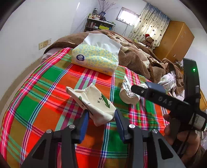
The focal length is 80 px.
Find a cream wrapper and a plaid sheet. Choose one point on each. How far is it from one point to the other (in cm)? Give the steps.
Cream wrapper: pixel (95, 103), depth ≈ 12.0 cm
Plaid sheet: pixel (38, 103), depth ≈ 11.5 cm
Gap in the image plane ≈ 11.1 cm
Depth gap = 12.0 - 11.5 = 0.5 cm
Straight-line distance = √(gap in the image plane² + depth gap²) = √(11.1² + 0.5²) = 11.1 cm
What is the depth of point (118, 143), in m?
0.122
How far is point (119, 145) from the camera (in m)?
0.119
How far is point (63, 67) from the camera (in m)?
0.199
